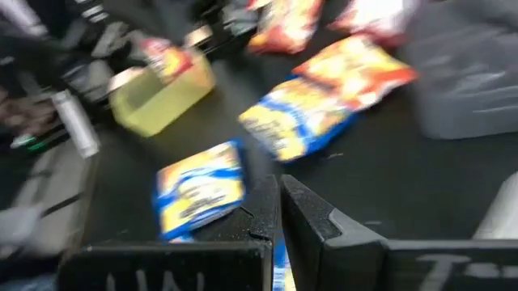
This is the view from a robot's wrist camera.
I need to point straight at the blue-and-yellow noodle packet at <200, 190>. How much left/right, how much up/down in cm?
Move 8.4 cm to the left and 12.1 cm down.

